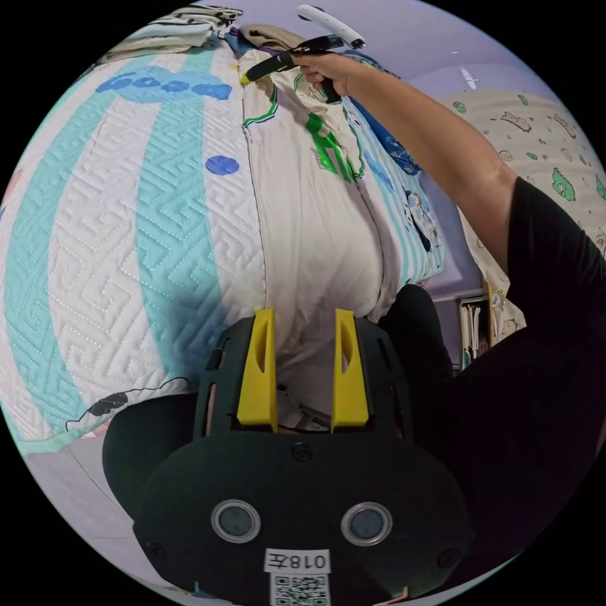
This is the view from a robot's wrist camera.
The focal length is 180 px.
### What's the camera's distance to point (182, 203)? In mm, please. Leave out the unit.
148

### Could you estimate how far point (448, 229) is from the camera? In mm, please. Leave out the unit.
1098

### How far back from the lens is point (156, 365)? In mm, please. Leave out the unit.
131

### Which one's further back, point (345, 218) or point (162, 248)?
point (345, 218)

